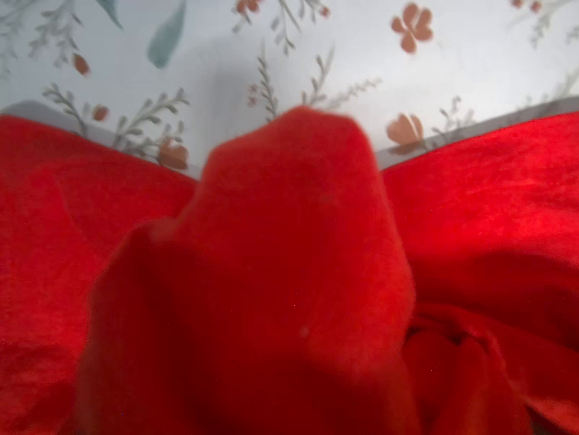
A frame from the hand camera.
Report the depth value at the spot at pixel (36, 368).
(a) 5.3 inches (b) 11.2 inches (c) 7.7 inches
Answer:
(a) 5.3 inches
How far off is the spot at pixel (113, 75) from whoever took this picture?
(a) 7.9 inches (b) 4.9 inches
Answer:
(b) 4.9 inches
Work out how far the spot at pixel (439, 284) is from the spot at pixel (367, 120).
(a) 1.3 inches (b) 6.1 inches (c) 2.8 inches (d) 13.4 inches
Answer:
(c) 2.8 inches
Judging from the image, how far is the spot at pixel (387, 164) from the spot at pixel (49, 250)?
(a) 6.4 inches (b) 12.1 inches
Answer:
(a) 6.4 inches
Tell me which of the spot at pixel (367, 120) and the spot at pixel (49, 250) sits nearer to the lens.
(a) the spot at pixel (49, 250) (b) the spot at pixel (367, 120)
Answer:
(b) the spot at pixel (367, 120)
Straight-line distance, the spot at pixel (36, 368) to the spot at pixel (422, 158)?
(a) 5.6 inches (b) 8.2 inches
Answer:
(b) 8.2 inches
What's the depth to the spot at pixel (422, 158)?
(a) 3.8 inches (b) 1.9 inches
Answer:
(a) 3.8 inches
